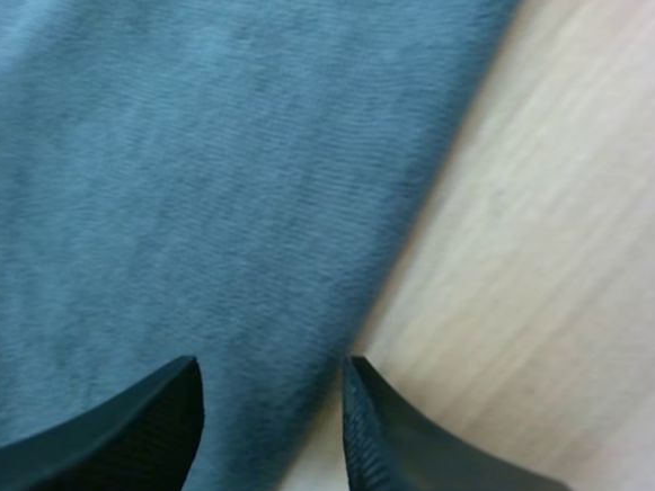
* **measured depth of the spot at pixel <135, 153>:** 159 mm
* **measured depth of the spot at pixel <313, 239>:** 131 mm
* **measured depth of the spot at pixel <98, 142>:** 167 mm
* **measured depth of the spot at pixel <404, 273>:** 129 mm
